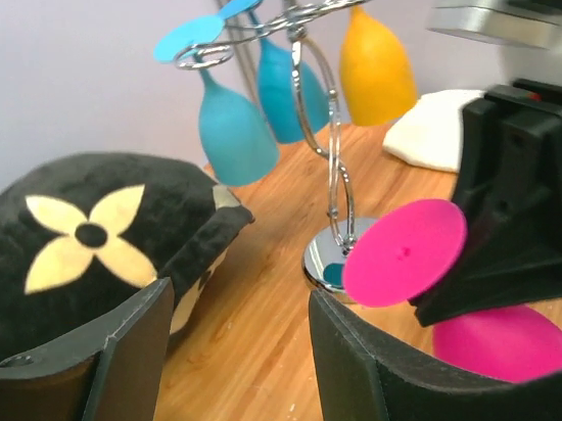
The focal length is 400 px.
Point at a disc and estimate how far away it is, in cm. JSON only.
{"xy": [404, 254], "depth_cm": 22.2}
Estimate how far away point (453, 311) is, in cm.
22.6
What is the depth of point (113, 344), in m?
0.086
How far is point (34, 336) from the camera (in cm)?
39.6
